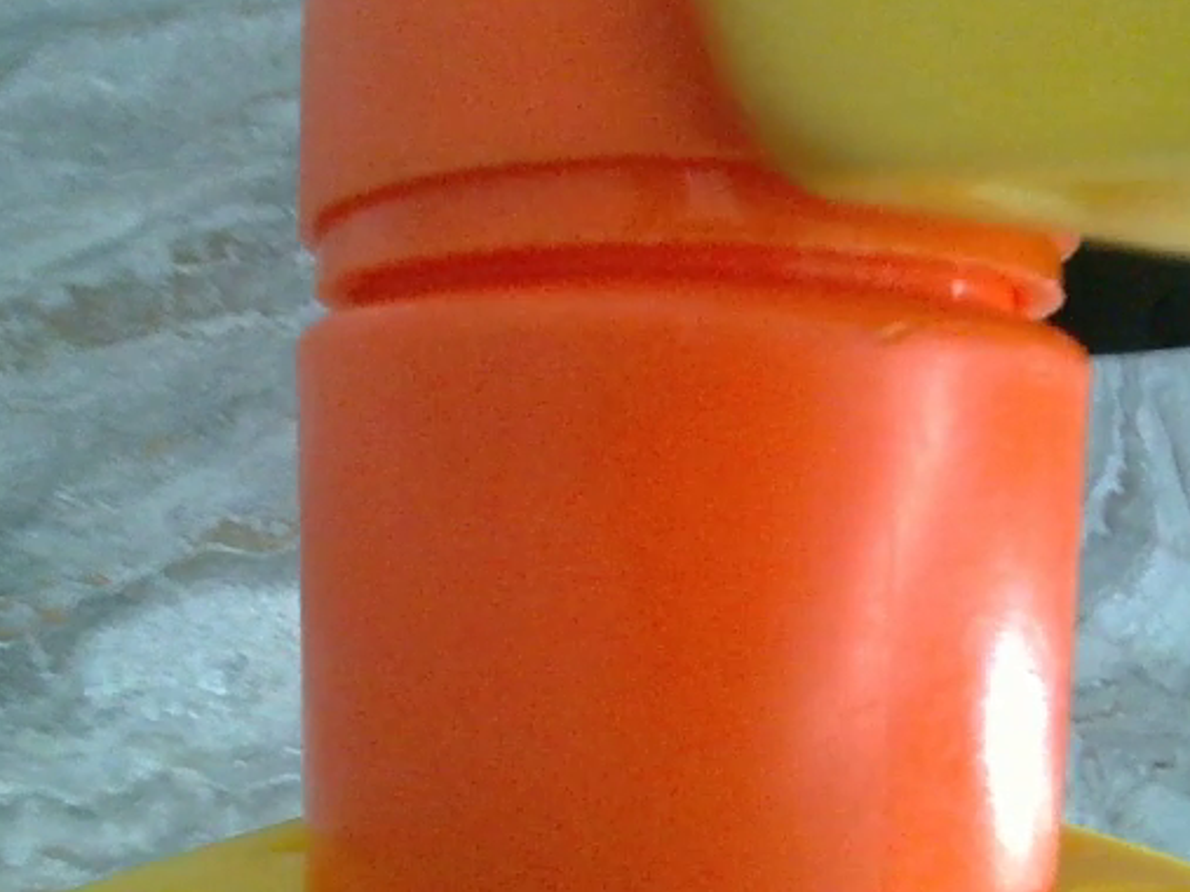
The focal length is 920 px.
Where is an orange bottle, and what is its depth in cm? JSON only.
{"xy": [693, 475], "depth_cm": 4.9}
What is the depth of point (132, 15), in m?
0.37
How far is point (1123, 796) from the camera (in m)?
0.40
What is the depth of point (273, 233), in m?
0.35
